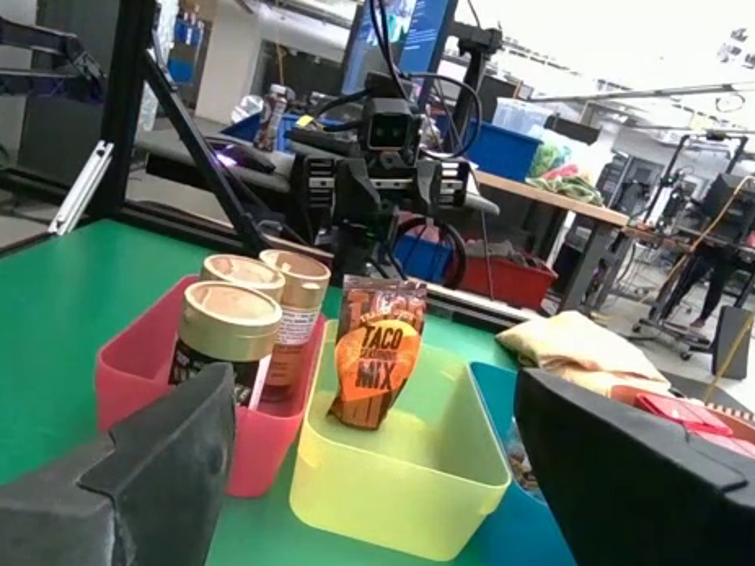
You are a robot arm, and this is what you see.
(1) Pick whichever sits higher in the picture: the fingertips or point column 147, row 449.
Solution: The fingertips
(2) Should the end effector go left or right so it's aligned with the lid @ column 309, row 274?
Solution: Left
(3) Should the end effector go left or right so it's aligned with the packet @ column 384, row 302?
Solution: Right
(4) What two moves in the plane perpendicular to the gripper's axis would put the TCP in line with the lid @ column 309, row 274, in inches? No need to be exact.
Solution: 1 inch left, 3 inches down
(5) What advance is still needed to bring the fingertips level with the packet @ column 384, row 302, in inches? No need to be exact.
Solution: 10 inches
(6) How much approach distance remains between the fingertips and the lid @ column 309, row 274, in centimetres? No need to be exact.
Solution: 33 centimetres
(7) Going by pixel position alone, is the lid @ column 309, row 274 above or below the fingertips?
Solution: Above
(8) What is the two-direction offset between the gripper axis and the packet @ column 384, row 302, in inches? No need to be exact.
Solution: 1 inch to the right, 3 inches down
